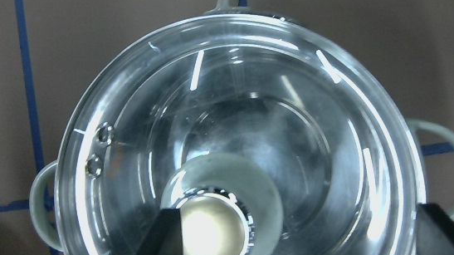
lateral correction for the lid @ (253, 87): Left.
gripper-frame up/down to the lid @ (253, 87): Up by 3 centimeters.
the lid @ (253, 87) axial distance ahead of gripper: 17 centimeters.
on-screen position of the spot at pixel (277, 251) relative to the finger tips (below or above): Below.
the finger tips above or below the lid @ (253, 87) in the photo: Below.
